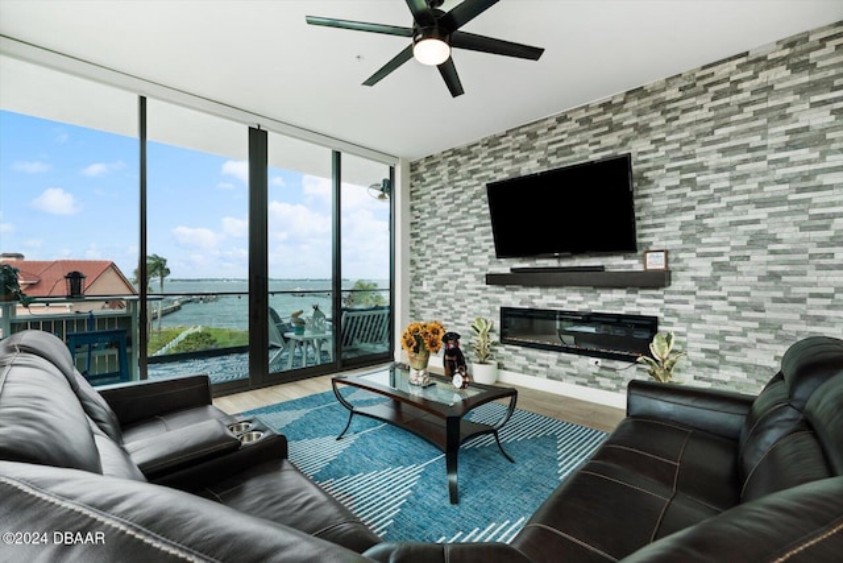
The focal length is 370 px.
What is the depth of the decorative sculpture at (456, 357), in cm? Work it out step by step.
Edges: (447, 332), (452, 378)
Actual size: about 34.2 cm
Size in pixels = sqrt((452 - 447)^2 + (378 - 332)^2) = 46 px
Depth = focal length * actual size / size in pixels = 370 * 34.2 / 46 = 275.1 cm
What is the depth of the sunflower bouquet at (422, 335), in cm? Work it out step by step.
Edges: (401, 336), (443, 336)
Actual size: about 30.4 cm
Size in pixels = 443 - 401 = 42 px
Depth = focal length * actual size / size in pixels = 370 * 30.4 / 42 = 267.8 cm
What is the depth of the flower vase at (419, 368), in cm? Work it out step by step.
Edges: (421, 351), (423, 386)
Actual size: about 25.3 cm
Size in pixels = sqrt((423 - 421)^2 + (386 - 351)^2) = 35 px
Depth = focal length * actual size / size in pixels = 370 * 25.3 / 35 = 267.5 cm
